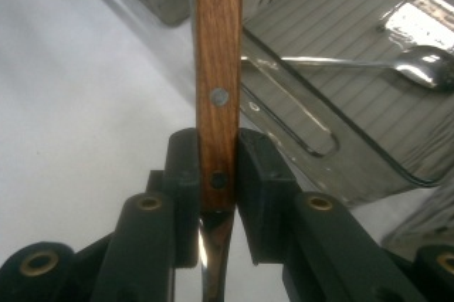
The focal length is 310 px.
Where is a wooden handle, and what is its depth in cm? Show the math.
Pixel: (220, 0)
Opposite edges: (197, 86), (239, 86)
Span in the image = 239 - 197 = 42 px
True span ≈ 1.1 cm
Distance from the camera = focal length * true span / span in the image = 310 * 1.1 / 42 = 8.1 cm
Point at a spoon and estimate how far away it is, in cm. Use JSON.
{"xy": [424, 64], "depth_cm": 21.7}
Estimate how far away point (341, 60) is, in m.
0.23
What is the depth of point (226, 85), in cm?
8.5
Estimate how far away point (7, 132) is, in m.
0.22
